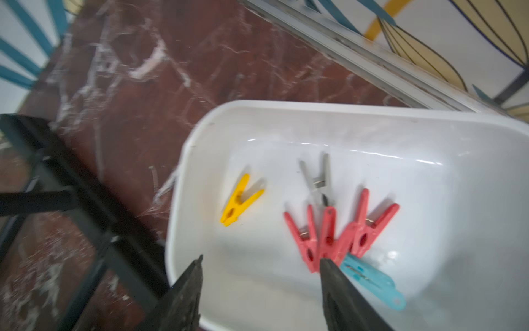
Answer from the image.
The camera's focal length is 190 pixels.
What's the lateral misalignment of the white bin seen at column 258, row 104 relative to the jaws? -> It comes to 0.003 m to the left.
State whether the light blue clothespin seen at column 372, row 279 appears left or right of the gripper. -> Right for the light blue clothespin seen at column 372, row 279.
What is the projected distance from the fingertips to the white bin along the approach direction? -> Close to 0.084 m.
Looking down the gripper's axis, how far ahead of the tips is the grey clothespin seen at column 317, row 181? -> 0.093 m ahead.
From the tips of the fingers, how far forward along the approach axis is the yellow clothespin seen at column 240, row 205? -> Approximately 0.094 m.
Which direction and how far sideways to align the fingertips with the grey clothespin seen at column 317, row 181? -> Should be 0.055 m to the right.
The gripper needs to line up with the yellow clothespin seen at column 240, row 205; what side-to-side move does that take? -> Around 0.022 m to the left.
